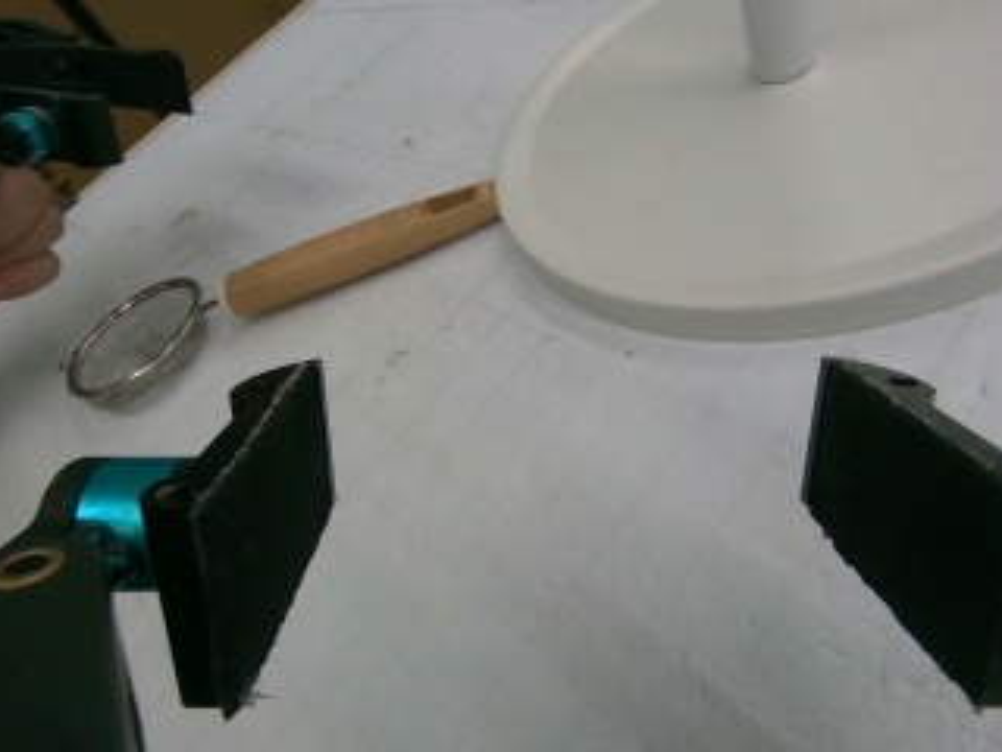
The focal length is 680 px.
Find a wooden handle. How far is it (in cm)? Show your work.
Pixel: (392, 236)
Opposite edges: (227, 298), (494, 198)
Size in the image = sqrt((494 - 227)^2 + (298 - 198)^2) = 285 px
Physical size ≈ 11.6 cm
Distance = focal length * physical size / size in the image = 680 * 11.6 / 285 = 27.7 cm
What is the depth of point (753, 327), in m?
0.171
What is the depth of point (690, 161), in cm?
21.2
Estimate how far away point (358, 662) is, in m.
0.169
